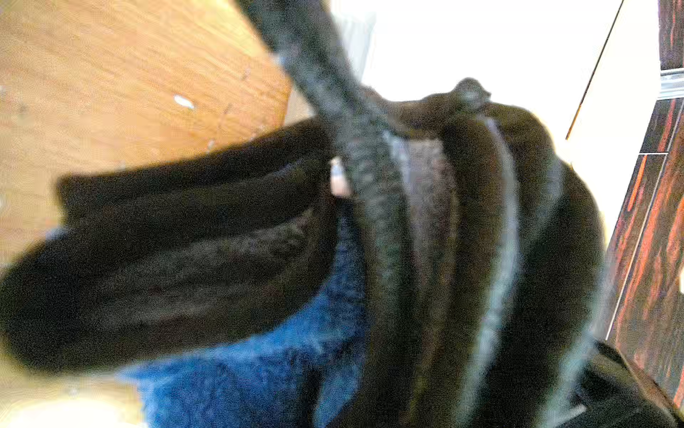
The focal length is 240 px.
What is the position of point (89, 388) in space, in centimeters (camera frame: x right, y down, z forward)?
(-7.8, 5.0, 7.2)

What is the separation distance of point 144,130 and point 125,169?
0.040 ft

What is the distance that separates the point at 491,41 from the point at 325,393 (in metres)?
0.199

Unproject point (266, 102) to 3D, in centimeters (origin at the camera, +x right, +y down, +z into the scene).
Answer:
(-2.8, -3.8, 8.7)

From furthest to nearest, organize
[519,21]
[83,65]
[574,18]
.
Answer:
1. [574,18]
2. [519,21]
3. [83,65]

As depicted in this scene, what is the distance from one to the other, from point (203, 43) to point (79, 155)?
46 mm

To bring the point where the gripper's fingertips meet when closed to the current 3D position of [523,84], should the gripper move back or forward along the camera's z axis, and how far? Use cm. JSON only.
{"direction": "forward", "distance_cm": 9.2}

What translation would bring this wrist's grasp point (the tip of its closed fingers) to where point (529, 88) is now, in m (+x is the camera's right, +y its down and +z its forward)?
(0.149, -0.145, 0.098)

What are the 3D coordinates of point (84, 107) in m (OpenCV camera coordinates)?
(-0.071, -0.027, 0.065)

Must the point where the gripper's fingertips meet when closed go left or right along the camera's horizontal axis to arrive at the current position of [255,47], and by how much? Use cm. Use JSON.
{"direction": "left", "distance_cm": 3.1}

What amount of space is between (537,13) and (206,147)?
0.805ft

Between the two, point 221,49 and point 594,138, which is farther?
point 594,138

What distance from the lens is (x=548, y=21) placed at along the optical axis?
0.191 metres

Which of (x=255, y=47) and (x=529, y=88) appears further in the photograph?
(x=529, y=88)

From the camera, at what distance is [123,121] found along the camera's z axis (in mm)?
69

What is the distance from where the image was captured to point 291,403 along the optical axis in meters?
0.070

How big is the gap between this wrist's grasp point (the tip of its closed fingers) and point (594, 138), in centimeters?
42.2

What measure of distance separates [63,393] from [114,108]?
0.078 m

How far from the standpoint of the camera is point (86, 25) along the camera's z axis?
62mm

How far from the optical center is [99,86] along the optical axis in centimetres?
6.5

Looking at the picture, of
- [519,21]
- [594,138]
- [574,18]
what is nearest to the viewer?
[519,21]

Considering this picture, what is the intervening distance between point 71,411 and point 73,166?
0.067m

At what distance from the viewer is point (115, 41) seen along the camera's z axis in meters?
0.065

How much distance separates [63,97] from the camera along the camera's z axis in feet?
0.205

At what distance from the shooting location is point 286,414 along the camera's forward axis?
0.070m

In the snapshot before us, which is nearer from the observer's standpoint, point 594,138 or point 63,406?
point 63,406

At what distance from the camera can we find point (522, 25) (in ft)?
0.558
